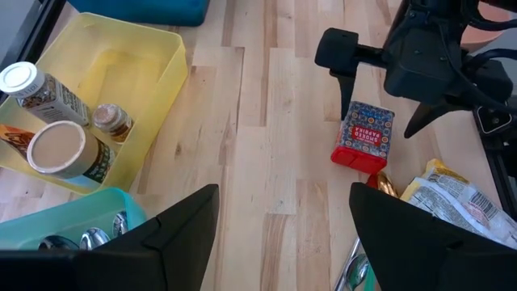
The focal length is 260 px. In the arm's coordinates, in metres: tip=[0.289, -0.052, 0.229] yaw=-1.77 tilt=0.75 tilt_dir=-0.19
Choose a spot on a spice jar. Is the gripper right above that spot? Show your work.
Spice jar: at (45, 98)
Where the gripper would land: (271, 238)
Offset right in the picture ≈ -0.280 m
Offset up in the picture ≈ 0.160 m
Picture right, in the arm's axes = (cos(yaw), sin(yaw)) = (cos(-1.77), sin(-1.77)) = (-0.198, -0.980)
Picture up, in the arm's axes = (-sin(yaw), cos(yaw)) = (0.980, -0.198)
Move = offset right × picture right + offset up × picture up = -0.280 × (-0.198, -0.980) + 0.160 × (0.980, -0.198) = (0.212, 0.243) m
New position = tip + move = (0.289, -0.052) + (0.212, 0.243) = (0.501, 0.191) m
Distance to move = √(0.212² + 0.243²) = 0.322 m
Lined up (within 0.02 m)? 0.322 ≥ 0.02, so no
